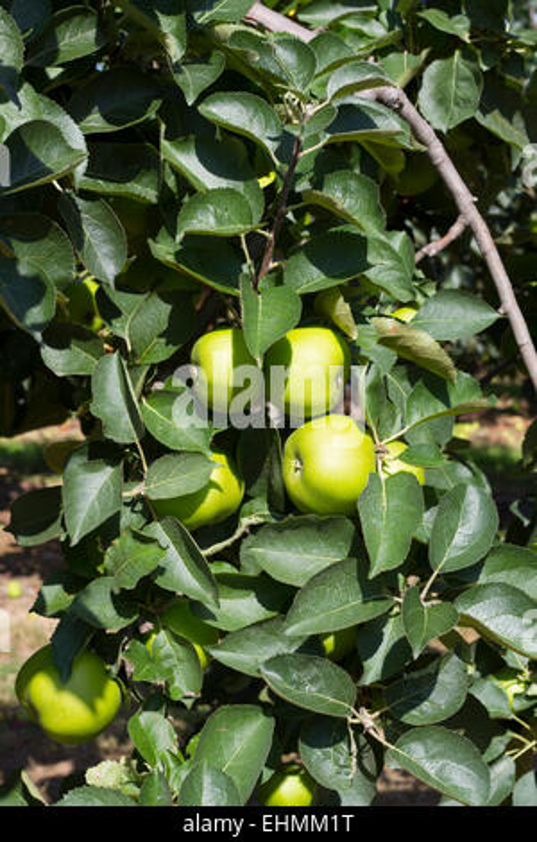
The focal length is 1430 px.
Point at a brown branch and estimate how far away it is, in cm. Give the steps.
Location: (280, 212)
Edges: (256, 289), (299, 138)
Span in pixels = √((299 − 256)² + (289 − 138)²) = 157 px
Physical span ≈ 11.3 cm
Distance = focal length × physical span / span in pixels = 1430 × 11.3 / 157 = 102.9 cm
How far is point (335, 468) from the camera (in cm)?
102.7
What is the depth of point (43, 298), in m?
0.949
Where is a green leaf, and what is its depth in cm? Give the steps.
Location: (298, 547)
Edges: (240, 559), (353, 536)
Span in pixels = √((353 − 240)² + (559 − 536)²) = 115 px
Physical span ≈ 8.3 cm
Distance = focal length × physical span / span in pixels = 1430 × 8.3 / 115 = 103.2 cm
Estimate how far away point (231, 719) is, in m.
1.034
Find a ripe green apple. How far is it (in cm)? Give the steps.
Location: (68, 697)
Edges: (17, 678), (115, 713)
Span in pixels = √((115 − 17)² + (713 − 678)²) = 104 px
Physical span ≈ 7.8 cm
Distance = focal length × physical span / span in pixels = 1430 × 7.8 / 104 = 107.2 cm
